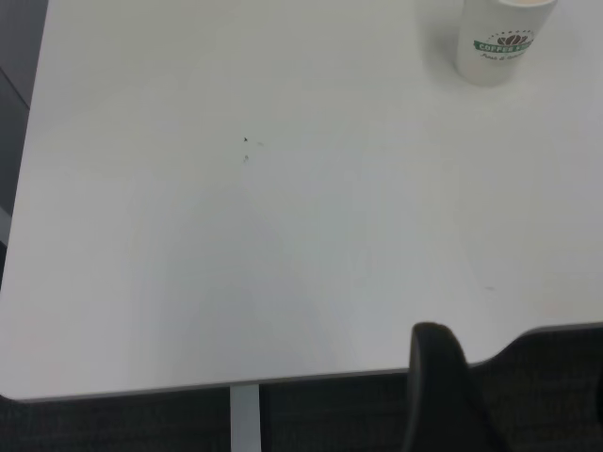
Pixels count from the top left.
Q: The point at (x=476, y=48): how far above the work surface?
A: 52 millimetres
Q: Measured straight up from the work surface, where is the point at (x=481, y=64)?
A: 32 millimetres
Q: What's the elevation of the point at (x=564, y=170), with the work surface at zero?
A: 0 millimetres
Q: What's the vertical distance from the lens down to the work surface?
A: 468 millimetres
